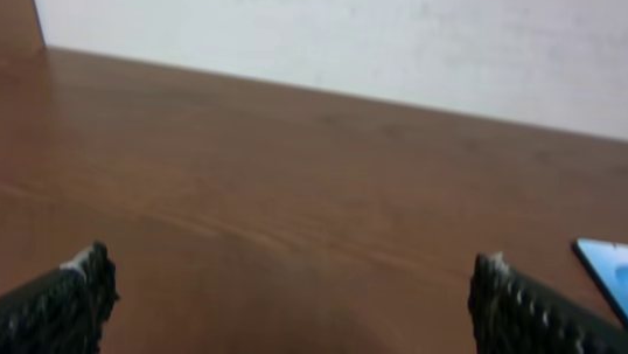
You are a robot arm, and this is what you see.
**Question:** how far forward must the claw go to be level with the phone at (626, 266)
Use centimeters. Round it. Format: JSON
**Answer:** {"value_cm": 18}

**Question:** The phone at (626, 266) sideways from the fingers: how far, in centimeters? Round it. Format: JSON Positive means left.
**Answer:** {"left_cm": -29}

